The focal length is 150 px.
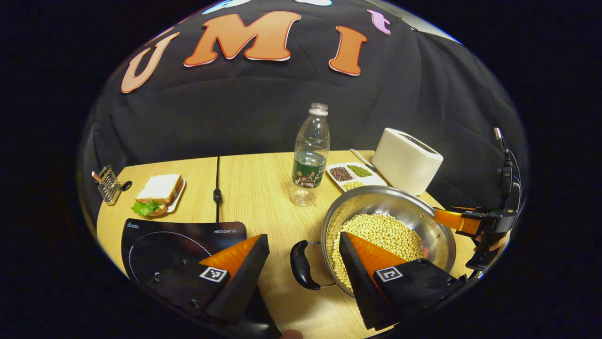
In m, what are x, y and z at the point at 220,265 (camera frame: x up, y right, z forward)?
(-0.079, -0.058, 0.077)

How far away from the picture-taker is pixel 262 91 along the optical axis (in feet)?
1.366

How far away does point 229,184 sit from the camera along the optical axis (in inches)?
13.06

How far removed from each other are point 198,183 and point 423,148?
655 mm

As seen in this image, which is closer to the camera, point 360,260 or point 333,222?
point 360,260

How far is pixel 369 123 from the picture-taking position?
63.7 centimetres

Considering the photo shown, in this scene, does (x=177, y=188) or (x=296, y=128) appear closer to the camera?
(x=177, y=188)

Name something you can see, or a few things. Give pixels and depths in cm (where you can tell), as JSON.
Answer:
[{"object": "pot", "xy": [390, 236], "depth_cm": 23.1}, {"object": "wooden table", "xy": [263, 188], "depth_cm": 33.7}, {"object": "induction cooktop", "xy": [173, 242]}]

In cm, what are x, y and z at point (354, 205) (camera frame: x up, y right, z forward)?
(-7.3, 10.1, 26.0)

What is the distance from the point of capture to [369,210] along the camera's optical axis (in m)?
0.280

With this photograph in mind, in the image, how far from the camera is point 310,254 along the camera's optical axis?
20.8 cm

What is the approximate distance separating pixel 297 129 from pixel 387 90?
0.508 metres

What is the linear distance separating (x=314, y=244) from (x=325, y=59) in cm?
62.0

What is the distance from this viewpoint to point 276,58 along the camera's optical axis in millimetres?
351

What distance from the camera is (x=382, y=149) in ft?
1.402

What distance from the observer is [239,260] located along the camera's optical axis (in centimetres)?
9.0

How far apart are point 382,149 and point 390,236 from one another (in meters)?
0.312

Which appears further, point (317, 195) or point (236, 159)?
point (236, 159)
